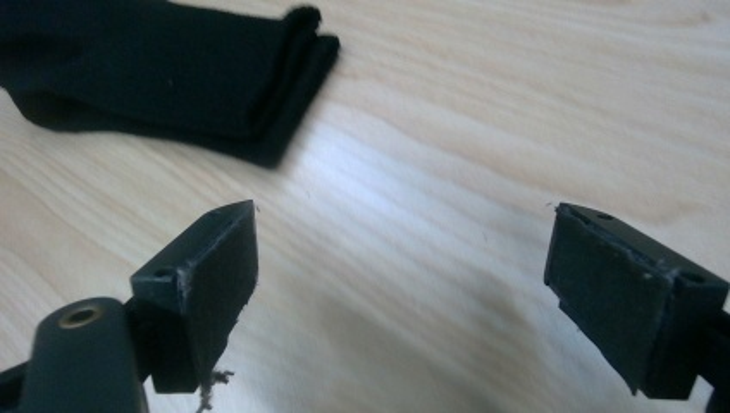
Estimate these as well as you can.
<question>Which is further into the scene, the point at (415, 119) or the point at (288, 295)?</question>
<answer>the point at (415, 119)</answer>
<question>Is the distance from the camera to the point at (567, 21) smaller than the distance from the camera to the point at (331, 331)?</question>
<answer>nope</answer>
<question>From this vantage point, how far off is the point at (117, 50)?</question>
<answer>17.5 centimeters</answer>
